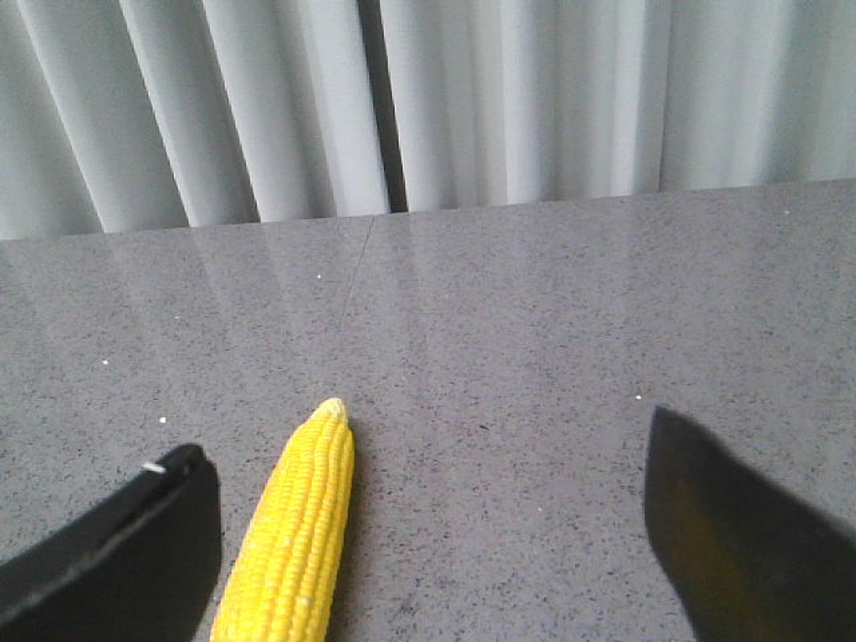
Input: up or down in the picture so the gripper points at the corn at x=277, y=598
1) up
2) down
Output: 2)
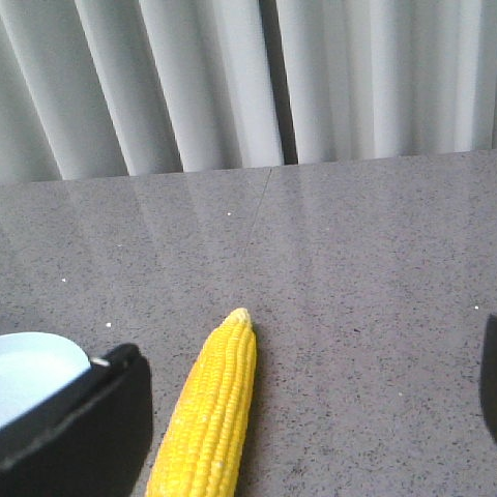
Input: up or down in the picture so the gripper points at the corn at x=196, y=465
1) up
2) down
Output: 2)
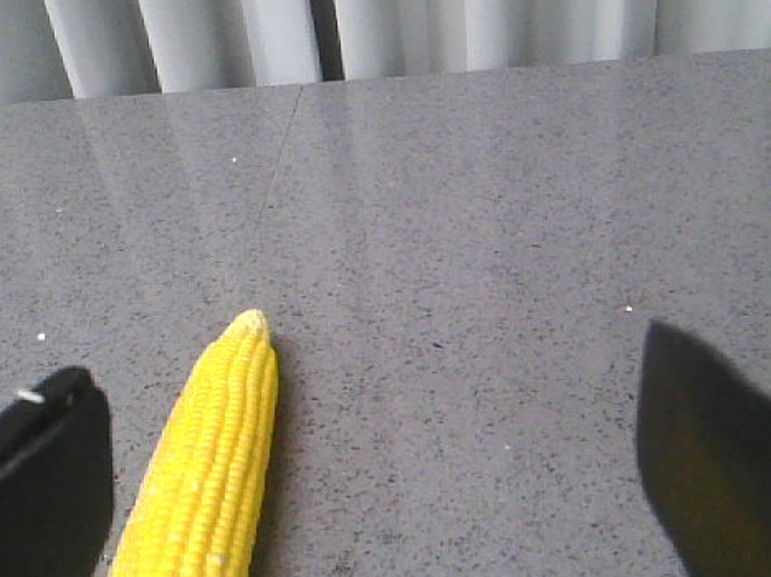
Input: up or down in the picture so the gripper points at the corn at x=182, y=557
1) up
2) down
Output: 2)
